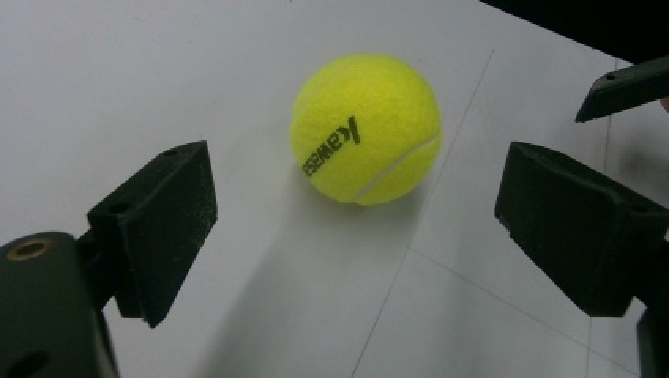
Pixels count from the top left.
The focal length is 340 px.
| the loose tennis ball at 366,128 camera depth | 12.4 centimeters |
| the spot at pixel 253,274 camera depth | 14.7 centimeters |
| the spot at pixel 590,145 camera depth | 22.5 centimeters |
